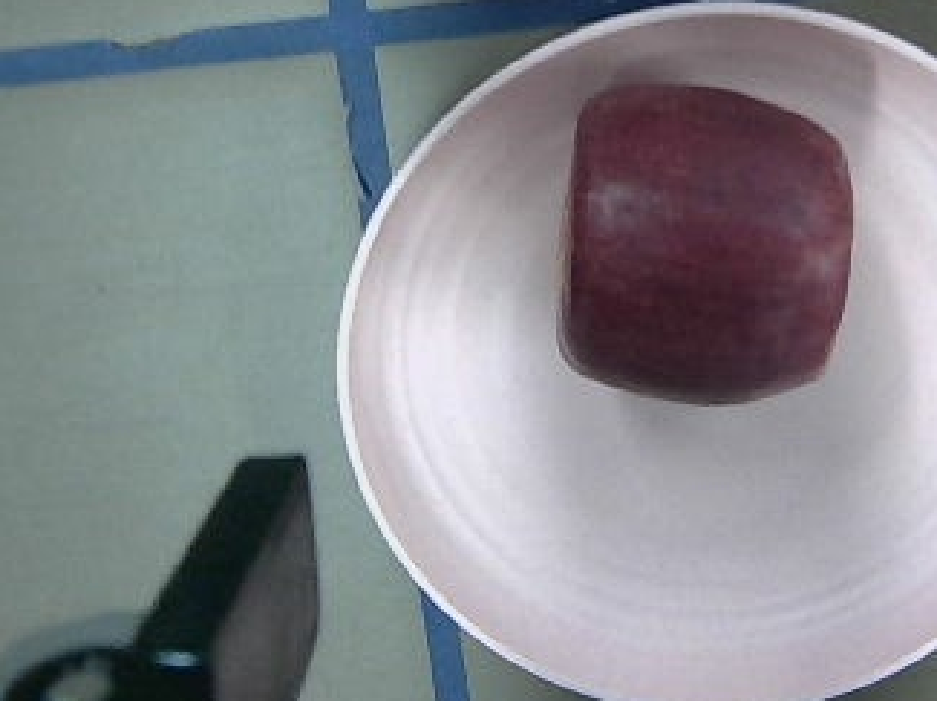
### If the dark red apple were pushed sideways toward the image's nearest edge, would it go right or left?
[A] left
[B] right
[B]

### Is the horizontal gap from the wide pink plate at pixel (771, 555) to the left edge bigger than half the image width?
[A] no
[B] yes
[B]

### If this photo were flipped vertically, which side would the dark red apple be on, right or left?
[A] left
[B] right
[B]

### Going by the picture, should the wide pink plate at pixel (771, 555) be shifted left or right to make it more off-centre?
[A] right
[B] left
[A]

